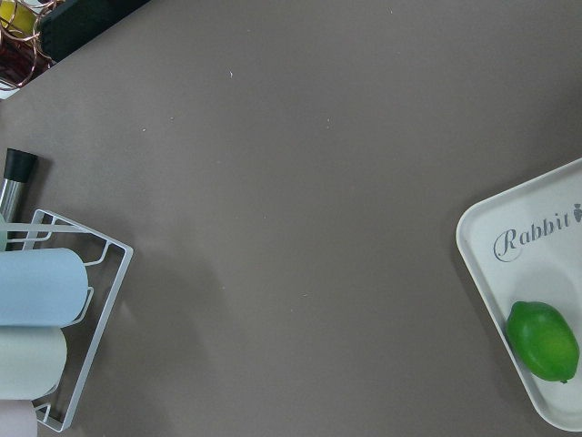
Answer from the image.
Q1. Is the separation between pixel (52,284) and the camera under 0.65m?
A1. yes

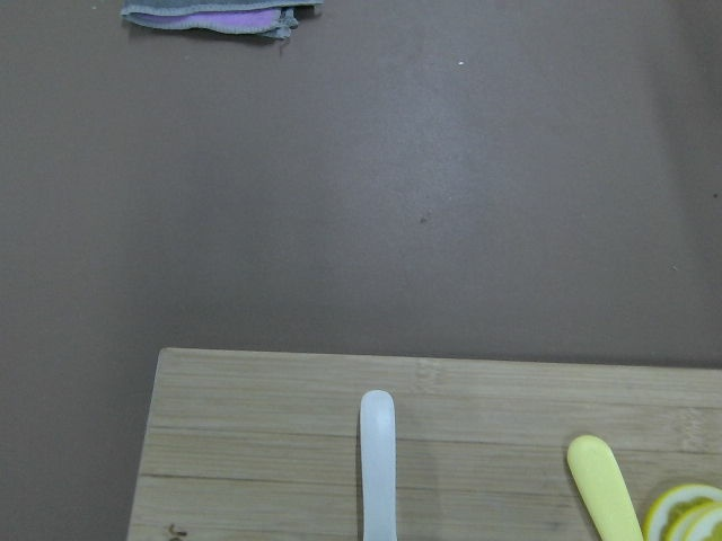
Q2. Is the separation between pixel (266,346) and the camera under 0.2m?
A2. no

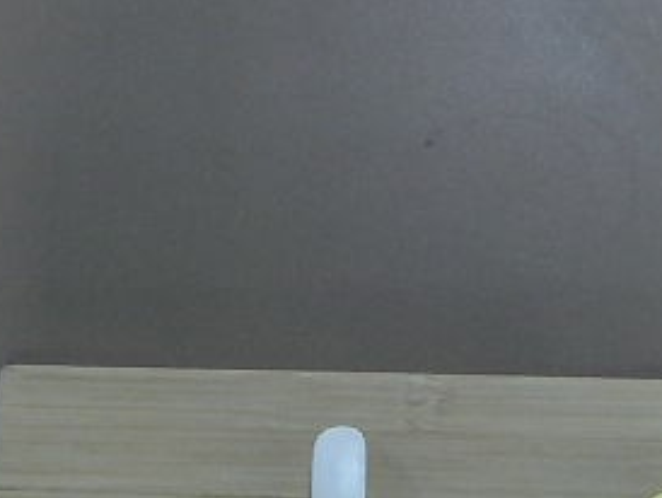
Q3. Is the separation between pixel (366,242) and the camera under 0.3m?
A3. no

